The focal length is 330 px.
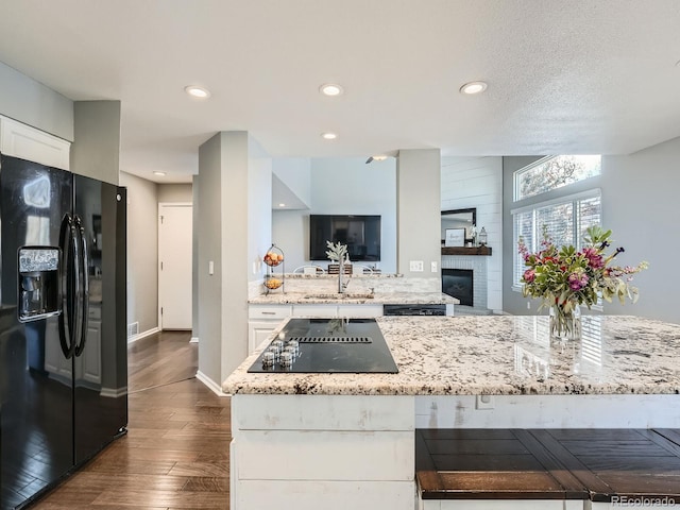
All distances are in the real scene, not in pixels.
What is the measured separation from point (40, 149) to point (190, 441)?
86.5 inches

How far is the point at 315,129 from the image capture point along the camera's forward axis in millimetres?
2910

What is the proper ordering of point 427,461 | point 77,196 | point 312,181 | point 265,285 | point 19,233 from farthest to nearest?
point 312,181 → point 265,285 → point 77,196 → point 19,233 → point 427,461

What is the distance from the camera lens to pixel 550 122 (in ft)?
9.16

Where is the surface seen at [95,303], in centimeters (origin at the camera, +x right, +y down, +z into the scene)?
(-152, 30, 202)

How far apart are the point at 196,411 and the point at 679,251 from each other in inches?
188

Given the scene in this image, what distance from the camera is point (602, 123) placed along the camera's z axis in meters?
2.81

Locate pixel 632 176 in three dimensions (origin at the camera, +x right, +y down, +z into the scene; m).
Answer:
(3.42, -0.91, 3.81)

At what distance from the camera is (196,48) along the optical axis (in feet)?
5.76

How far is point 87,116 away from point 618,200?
218 inches

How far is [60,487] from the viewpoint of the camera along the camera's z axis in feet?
5.91

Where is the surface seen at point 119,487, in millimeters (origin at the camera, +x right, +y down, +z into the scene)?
(-1227, 1292, 1813)

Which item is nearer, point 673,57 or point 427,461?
point 427,461

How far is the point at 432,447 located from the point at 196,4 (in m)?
2.05

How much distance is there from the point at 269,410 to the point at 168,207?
16.3 ft

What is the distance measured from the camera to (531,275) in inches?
56.6

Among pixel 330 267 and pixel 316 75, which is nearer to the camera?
pixel 316 75

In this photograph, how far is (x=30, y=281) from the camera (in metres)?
1.66

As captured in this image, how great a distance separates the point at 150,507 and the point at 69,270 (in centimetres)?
134

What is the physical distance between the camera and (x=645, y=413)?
4.05ft

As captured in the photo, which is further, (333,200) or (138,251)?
(333,200)

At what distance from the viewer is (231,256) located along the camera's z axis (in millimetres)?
3006

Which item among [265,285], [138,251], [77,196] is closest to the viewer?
[77,196]
